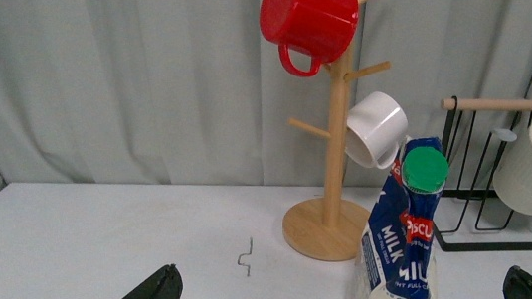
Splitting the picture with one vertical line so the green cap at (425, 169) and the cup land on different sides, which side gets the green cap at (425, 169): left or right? right
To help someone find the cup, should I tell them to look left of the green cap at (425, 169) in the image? yes
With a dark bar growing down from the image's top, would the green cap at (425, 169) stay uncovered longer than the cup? yes
